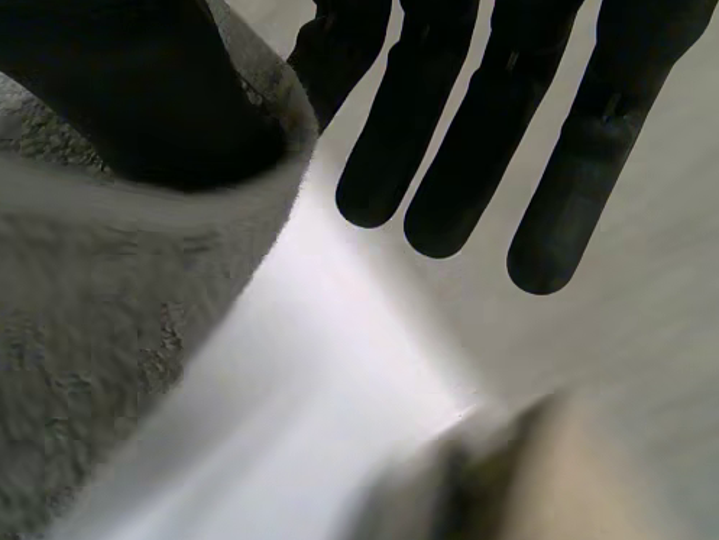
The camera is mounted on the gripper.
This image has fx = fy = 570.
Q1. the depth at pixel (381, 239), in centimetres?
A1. approximately 59.2 cm

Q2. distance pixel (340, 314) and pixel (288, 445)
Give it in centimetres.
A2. approximately 15.0 cm

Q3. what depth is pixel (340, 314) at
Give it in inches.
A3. approximately 18.0 in

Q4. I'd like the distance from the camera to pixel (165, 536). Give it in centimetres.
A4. approximately 23.7 cm

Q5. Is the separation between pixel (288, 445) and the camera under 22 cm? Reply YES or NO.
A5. NO

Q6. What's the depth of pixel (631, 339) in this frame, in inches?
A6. approximately 20.5 in

